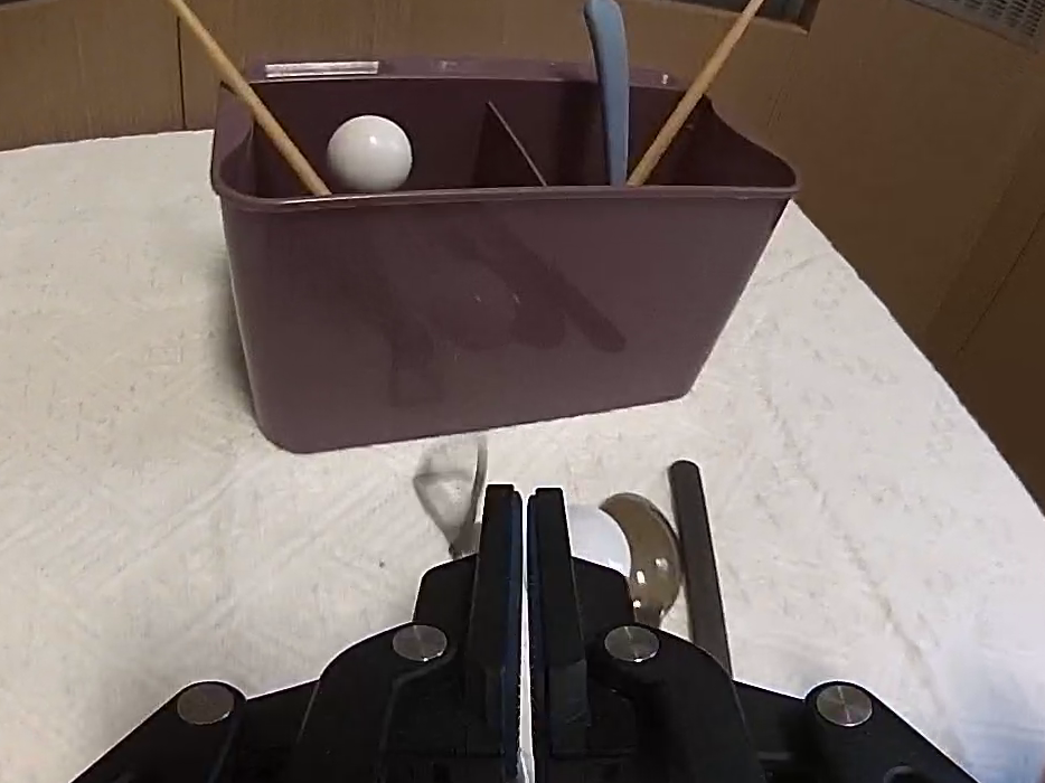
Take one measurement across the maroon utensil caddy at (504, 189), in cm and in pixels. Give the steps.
Actual size: about 13.3 cm
Opposite edges: (488, 61), (535, 419)
Apparent size = sqrt((535 - 488)^2 + (419 - 61)^2) = 361 px
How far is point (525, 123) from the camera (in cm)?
25.3
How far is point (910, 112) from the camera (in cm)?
54.9
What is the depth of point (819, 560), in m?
0.23
